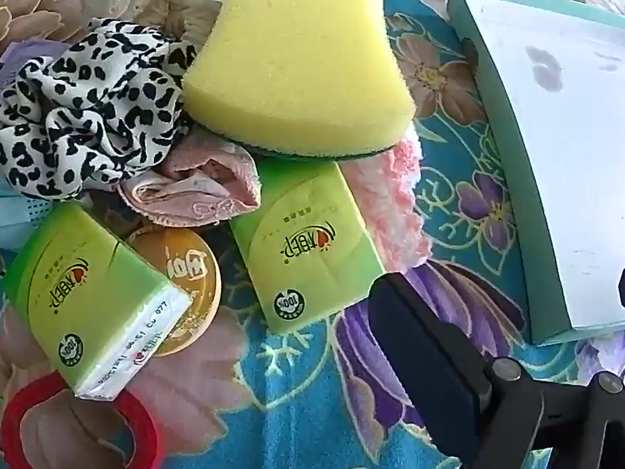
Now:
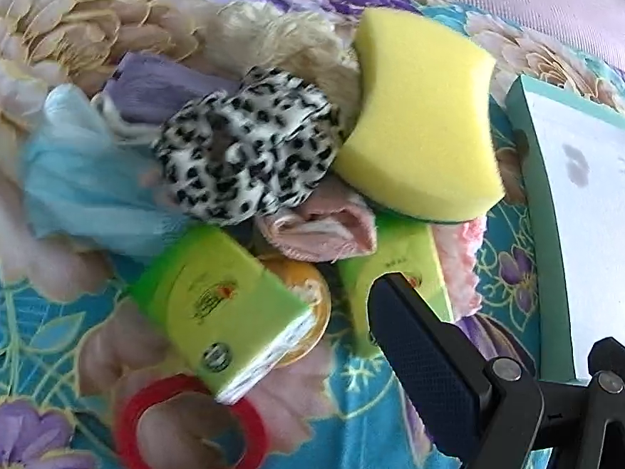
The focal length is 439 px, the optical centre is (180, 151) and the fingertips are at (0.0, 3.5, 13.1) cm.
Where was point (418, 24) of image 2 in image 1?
out of view
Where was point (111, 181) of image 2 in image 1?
out of view
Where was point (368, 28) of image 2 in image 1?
out of view
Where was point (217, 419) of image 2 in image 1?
[107, 417]
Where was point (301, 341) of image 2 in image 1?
[181, 322]
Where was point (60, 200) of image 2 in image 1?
out of view
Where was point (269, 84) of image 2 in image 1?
[92, 35]
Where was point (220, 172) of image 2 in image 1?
[47, 143]
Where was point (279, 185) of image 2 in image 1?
[115, 145]
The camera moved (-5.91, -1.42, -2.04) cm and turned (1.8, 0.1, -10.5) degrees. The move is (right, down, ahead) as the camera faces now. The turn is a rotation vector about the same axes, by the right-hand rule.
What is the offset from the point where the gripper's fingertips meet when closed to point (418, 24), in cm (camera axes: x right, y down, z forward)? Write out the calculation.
In image 1: out of view, so can't triangulate
Estimated depth ≈ 18.5 cm
Right of the camera ≈ 11.6 cm
Down from the camera ≈ -6.2 cm
Offset = (right, down, depth) − fingertips = (11.6, -6.2, 18.5) − (0.0, 3.5, 13.1) = (11.6, -9.7, 5.4) cm
Between the fingers? no
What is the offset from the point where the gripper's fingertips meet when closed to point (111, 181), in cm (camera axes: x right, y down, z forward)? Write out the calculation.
In image 1: out of view, so can't triangulate
Estimated depth ≈ 19.5 cm
Right of the camera = (x − centre x) × depth / focal length = (111 − 180) × 19.5 / 439 = -3.1 cm
Down from the camera = (y − centre y) × depth / focal length = (181 − 151) × 19.5 / 439 = 1.3 cm
Offset = (right, down, depth) − fingertips = (-3.1, 1.3, 19.5) − (0.0, 3.5, 13.1) = (-3.1, -2.2, 6.4) cm
Between the fingers? no
